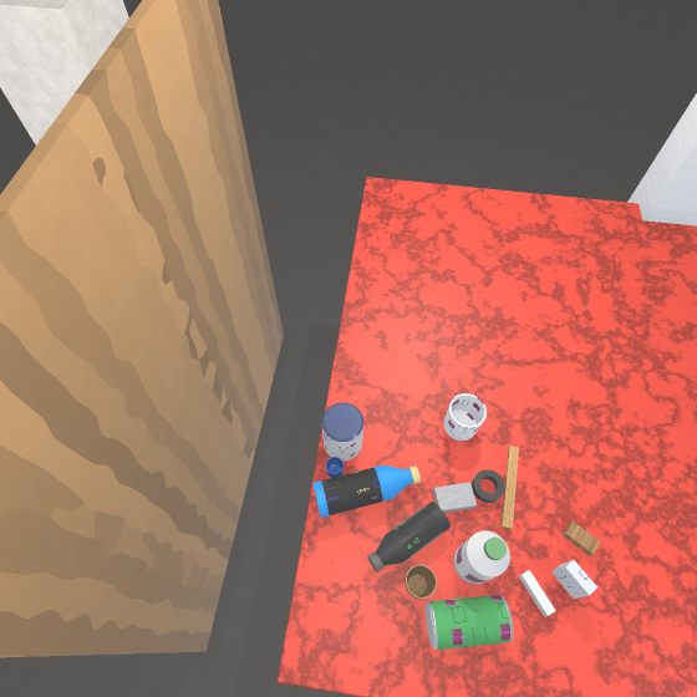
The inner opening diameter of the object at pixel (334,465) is 29 millimetres.
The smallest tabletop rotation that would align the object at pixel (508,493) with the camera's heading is 14 deg.
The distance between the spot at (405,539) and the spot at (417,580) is 77 millimetres.
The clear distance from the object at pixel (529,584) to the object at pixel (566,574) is 37 millimetres.
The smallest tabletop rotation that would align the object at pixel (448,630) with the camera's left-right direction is 5 deg.
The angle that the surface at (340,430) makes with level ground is 0 deg.
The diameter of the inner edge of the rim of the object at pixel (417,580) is 45 millimetres.
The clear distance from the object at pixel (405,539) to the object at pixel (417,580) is 16 millimetres.
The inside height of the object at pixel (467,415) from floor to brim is 65 millimetres.
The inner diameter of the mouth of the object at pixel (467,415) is 63 millimetres.
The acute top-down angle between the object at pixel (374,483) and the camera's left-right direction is 15 deg.
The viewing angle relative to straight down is 31 deg.
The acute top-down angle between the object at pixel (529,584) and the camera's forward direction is 28 deg.
